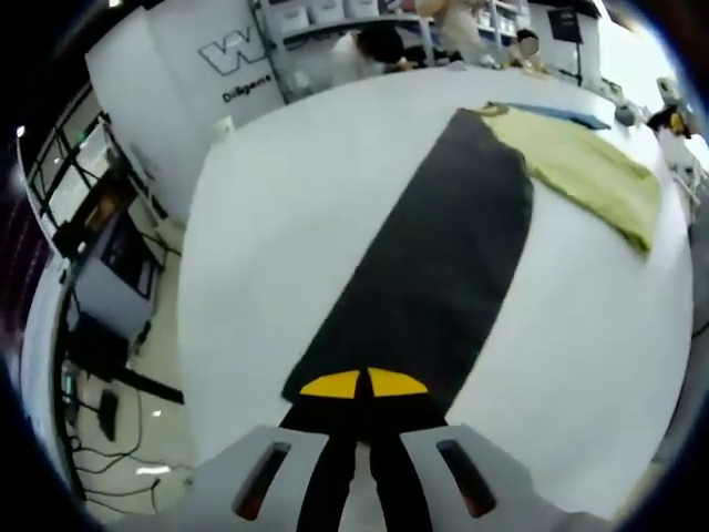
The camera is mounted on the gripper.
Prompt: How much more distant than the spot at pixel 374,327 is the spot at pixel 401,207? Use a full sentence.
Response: The camera's distance to the spot at pixel 401,207 is greater than its distance to the spot at pixel 374,327 by 6.1 centimetres.

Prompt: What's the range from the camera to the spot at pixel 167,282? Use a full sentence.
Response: The z-distance from the camera to the spot at pixel 167,282 is 157.4 centimetres.

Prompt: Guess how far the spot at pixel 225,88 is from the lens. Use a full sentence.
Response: The spot at pixel 225,88 appears at a camera distance of 153.4 centimetres.

